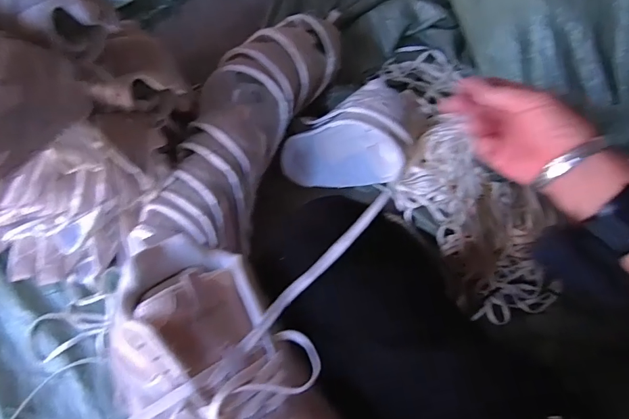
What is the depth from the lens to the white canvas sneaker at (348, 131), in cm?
74.8
